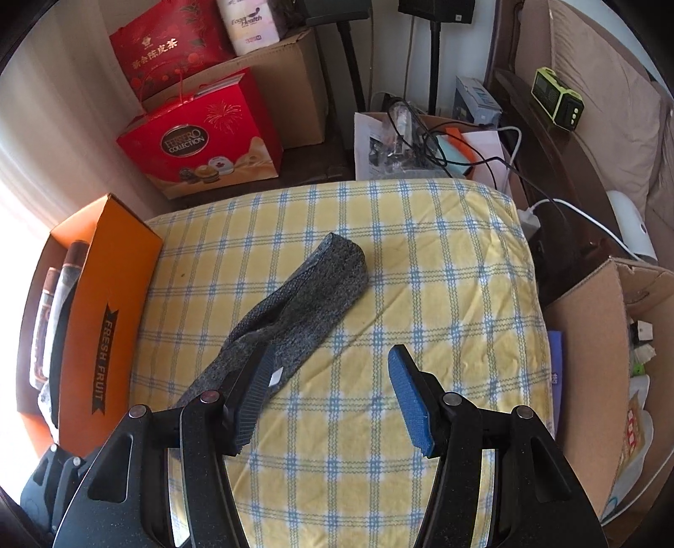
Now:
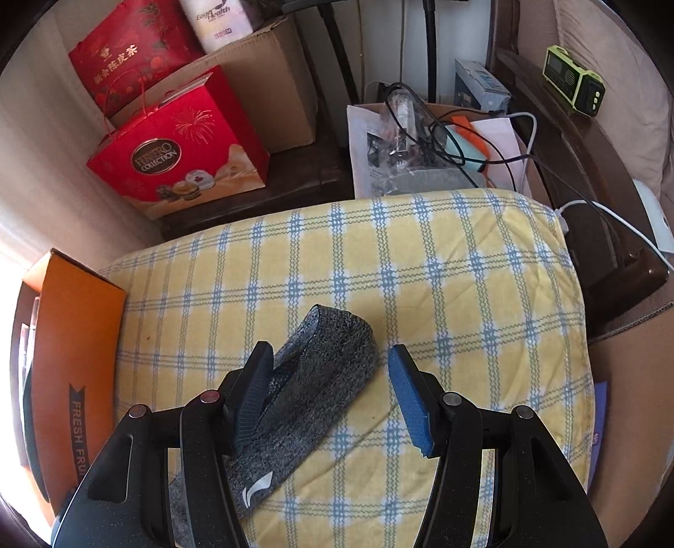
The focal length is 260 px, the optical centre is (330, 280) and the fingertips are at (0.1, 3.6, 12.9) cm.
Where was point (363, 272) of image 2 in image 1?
[360, 226]
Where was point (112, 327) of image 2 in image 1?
[148, 268]
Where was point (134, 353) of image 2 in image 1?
[167, 289]
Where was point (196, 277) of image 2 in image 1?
[232, 227]
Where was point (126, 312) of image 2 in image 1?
[161, 258]
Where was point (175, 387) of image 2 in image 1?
[204, 309]
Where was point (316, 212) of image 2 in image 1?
[328, 187]
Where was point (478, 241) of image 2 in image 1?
[444, 212]
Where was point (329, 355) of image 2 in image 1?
[335, 266]
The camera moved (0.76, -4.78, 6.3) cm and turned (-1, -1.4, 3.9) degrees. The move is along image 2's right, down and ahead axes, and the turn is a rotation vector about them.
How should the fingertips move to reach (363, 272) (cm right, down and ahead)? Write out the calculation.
Match in image 1: (360, 226)
Lens distortion: small
Corrected for the turn = (360, 226) rotated by (1, 1.4, -3.9) degrees = (363, 219)
Shift in y = 219 - 272 = -53 px
Pixels from centre = 219 - 280 = -61 px
Depth = (focal length × move down - pixels from centre × move ahead) / shift = (260 × (-4.78) - (-61) × 6.3) / (-53) = (-1242.8 - (-384.3)) / (-53) = -858.5 / (-53) = 16.2 cm
Right of the camera = (x - centre x) × depth / focal length = (363 - 330) × 16.2 / 260 = 2.1 cm
Down from the camera = (y - centre y) × depth / focal length = (272 - 280) × 16.2 / 260 = -0.5 cm
From the fingertips = (right, down, depth) - fingertips = (2.1, -0.5, 16.2) - (0.1, 3.6, 12.9) = (2.0, -4.1, 3.3) cm
If I closed now, would that point be between the fingertips? no
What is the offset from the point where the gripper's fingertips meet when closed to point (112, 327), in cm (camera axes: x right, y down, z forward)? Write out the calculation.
Match in image 1: (148, 268)
Lens distortion: too large to triangulate
Estimated depth ≈ 17.1 cm
Right of the camera ≈ -19.9 cm
Down from the camera ≈ 4.3 cm
From the fingertips = (right, down, depth) - fingertips = (-19.9, 4.3, 17.1) - (0.1, 3.6, 12.9) = (-20.0, 0.7, 4.2) cm
If I closed now, would that point be between the fingertips? no
